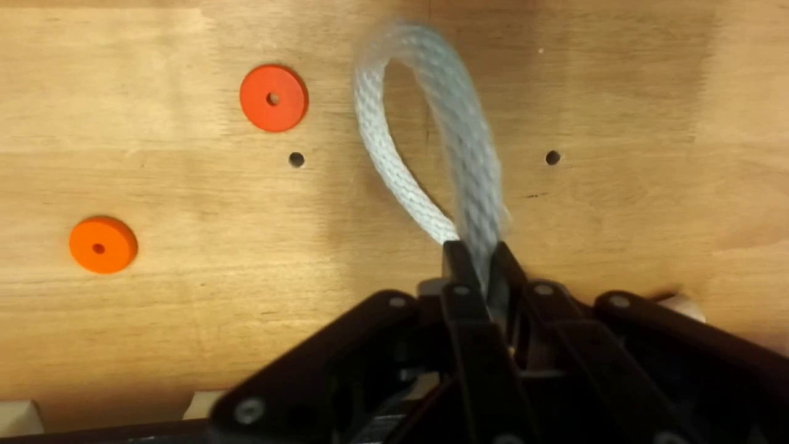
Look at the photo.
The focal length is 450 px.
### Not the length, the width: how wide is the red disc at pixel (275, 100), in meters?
0.038

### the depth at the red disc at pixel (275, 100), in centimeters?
26.1

